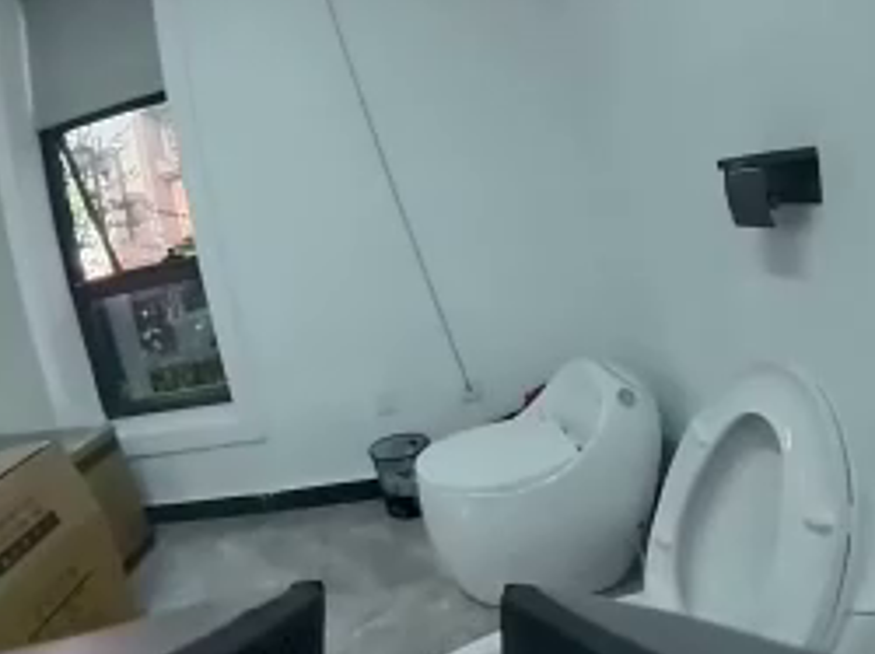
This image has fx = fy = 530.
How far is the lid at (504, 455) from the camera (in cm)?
142.9
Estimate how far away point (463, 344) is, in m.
2.081
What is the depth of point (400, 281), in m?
2.039
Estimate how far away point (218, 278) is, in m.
2.043
